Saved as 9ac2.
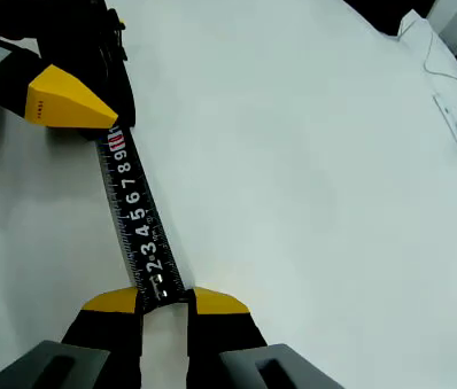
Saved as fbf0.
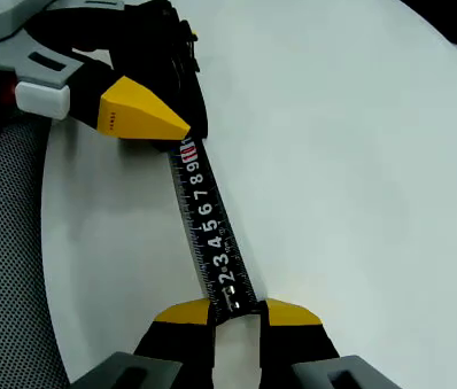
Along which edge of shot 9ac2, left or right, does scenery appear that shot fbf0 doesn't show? Right
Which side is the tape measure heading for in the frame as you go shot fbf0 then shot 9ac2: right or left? Left
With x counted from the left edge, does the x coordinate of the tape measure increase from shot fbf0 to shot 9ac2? No
